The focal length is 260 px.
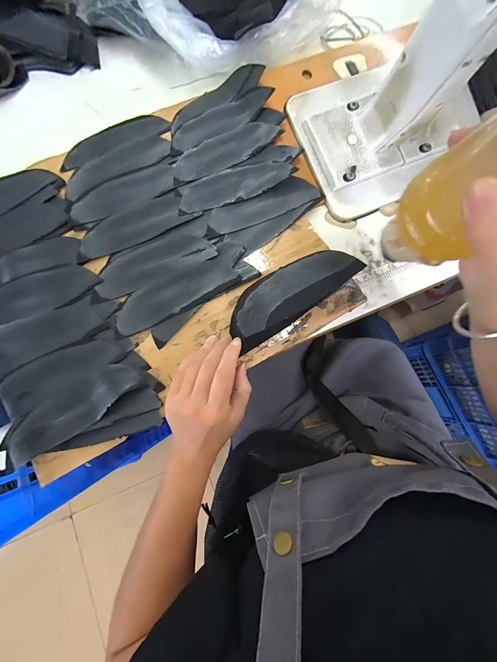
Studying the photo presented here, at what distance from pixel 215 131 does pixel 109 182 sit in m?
0.150

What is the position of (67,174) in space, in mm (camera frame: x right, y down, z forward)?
(-225, -195, 320)

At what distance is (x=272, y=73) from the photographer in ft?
1.134

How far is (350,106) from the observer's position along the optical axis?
0.327m

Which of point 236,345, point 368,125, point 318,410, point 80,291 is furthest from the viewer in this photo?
point 318,410

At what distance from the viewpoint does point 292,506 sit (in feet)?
0.758

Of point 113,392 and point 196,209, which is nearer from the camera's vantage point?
point 113,392

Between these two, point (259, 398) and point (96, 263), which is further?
point (259, 398)

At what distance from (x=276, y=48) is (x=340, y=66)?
9.0 centimetres

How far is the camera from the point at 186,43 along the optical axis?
315 millimetres

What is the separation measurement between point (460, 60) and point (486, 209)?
0.706ft

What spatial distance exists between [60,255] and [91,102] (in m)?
0.244

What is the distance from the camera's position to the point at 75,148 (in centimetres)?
33.6

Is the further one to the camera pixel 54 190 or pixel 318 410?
pixel 318 410

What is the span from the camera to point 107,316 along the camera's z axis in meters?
0.285

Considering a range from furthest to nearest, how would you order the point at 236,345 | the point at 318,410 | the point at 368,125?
the point at 318,410 > the point at 368,125 > the point at 236,345

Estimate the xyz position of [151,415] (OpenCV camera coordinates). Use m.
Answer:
(-0.102, 0.088, 0.267)

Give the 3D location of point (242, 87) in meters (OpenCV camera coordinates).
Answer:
(-0.008, -0.318, 0.334)

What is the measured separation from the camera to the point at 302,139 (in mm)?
330

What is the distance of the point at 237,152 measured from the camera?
0.330m

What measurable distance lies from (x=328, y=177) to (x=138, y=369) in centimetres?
32.7

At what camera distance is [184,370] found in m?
0.259

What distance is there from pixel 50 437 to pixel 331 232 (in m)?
0.386
